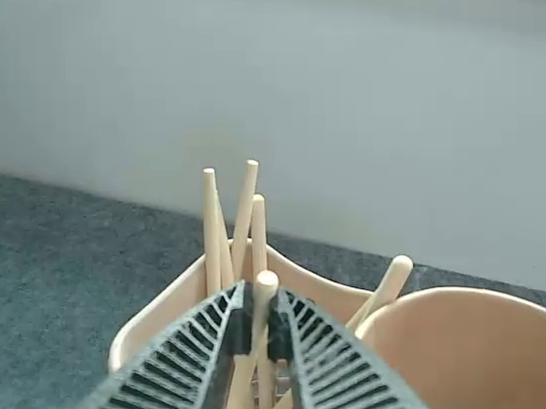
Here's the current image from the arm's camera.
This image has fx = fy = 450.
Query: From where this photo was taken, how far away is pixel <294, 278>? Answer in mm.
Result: roughly 176 millimeters
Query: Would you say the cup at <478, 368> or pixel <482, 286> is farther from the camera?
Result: pixel <482, 286>
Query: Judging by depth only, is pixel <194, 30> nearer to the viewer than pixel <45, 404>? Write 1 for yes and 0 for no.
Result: 0
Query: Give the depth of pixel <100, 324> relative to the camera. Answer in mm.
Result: roughly 339 millimeters
